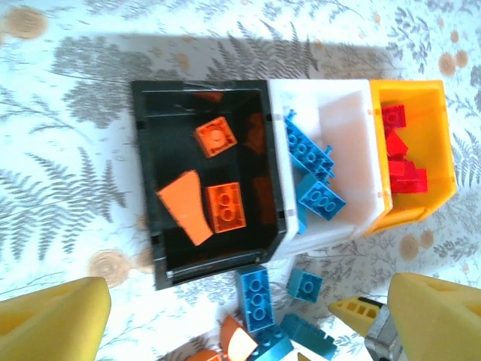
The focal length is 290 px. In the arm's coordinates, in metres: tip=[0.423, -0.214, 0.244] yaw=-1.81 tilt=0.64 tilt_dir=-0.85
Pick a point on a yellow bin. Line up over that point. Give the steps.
Yellow bin: pixel (443, 135)
Where the gripper would land: (162, 228)
Gap right in the image ≈ 0.323 m
Gap up in the image ≈ 0.100 m
Image right, in the arm's axes = (cos(yaw), sin(yaw)) = (cos(-1.81), sin(-1.81)) = (-0.237, -0.972)
Image up, in the arm's axes = (-sin(yaw), cos(yaw)) = (0.972, -0.237)
Move = gap right * image right + gap up * image up = 0.323 * (-0.237, -0.972) + 0.100 * (0.972, -0.237) = (0.021, -0.338) m
New position = tip + move = (0.423, -0.214) + (0.021, -0.338) = (0.444, -0.552) m
Distance to move = sqrt(0.021^2 + (-0.338)^2) = 0.339 m
Lined up before moving (within 0.02 m)? 0.339 >= 0.02, so no
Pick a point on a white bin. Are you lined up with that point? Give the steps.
White bin: pixel (342, 113)
Where the gripper would land: (162, 228)
Gap right in the image ≈ 0.196 m
Gap up in the image ≈ 0.125 m
Image right, in the arm's axes = (cos(yaw), sin(yaw)) = (cos(-1.81), sin(-1.81)) = (-0.237, -0.972)
Image up, in the arm's axes = (-sin(yaw), cos(yaw)) = (0.972, -0.237)
Move = gap right * image right + gap up * image up = 0.196 * (-0.237, -0.972) + 0.125 * (0.972, -0.237) = (0.075, -0.220) m
New position = tip + move = (0.423, -0.214) + (0.075, -0.220) = (0.498, -0.434) m
Distance to move = sqrt(0.075^2 + (-0.220)^2) = 0.232 m
Lined up (within 0.02 m)? 0.232 >= 0.02, so no
